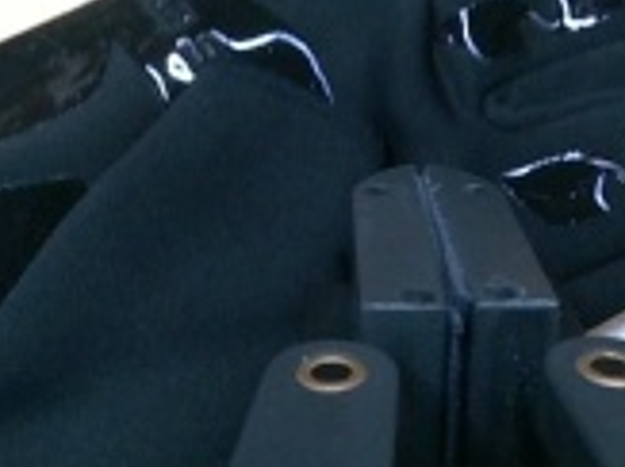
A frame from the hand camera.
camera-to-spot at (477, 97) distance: 5.0 inches
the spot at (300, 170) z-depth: 4.8 inches
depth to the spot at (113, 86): 5.1 inches
